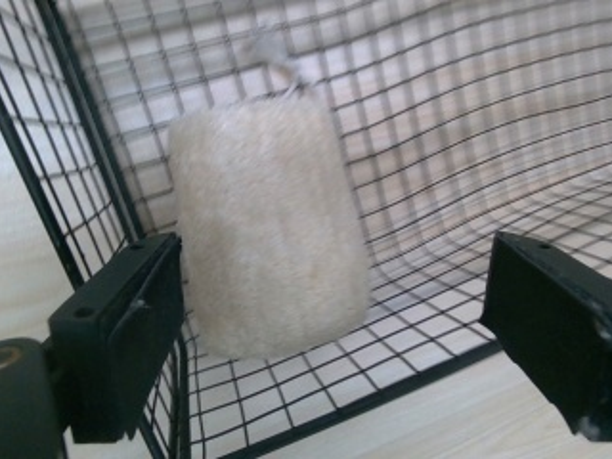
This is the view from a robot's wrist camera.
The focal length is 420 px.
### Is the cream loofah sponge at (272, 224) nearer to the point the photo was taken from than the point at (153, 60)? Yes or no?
yes

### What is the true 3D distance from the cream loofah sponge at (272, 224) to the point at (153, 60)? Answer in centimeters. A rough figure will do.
~9 cm

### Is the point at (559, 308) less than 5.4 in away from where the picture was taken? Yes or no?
yes

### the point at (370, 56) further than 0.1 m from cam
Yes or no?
yes

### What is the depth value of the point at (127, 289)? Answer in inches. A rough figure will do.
~3 in

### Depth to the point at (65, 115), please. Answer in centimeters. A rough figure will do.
~16 cm

